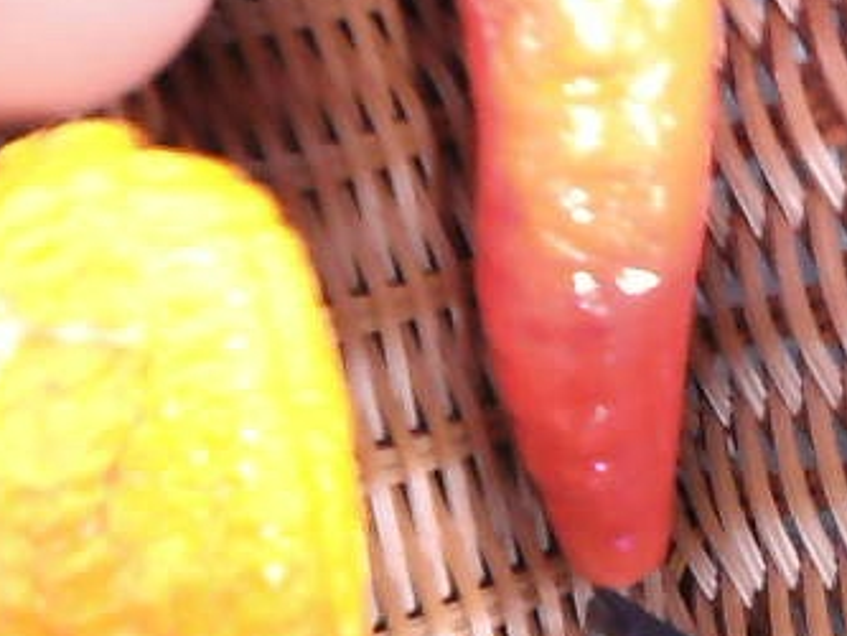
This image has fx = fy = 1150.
Prompt: The corn is the destination. Which way should the carrot be pushed: left or right?
Response: Left.

Prompt: To get the corn onto the carrot, is the required image direction down or up?
Response: Up.

Prompt: If the gripper travels 40 mm the way it's pointing, do its fingertips stop short of the point level with the carrot? (yes/no)
Response: No.

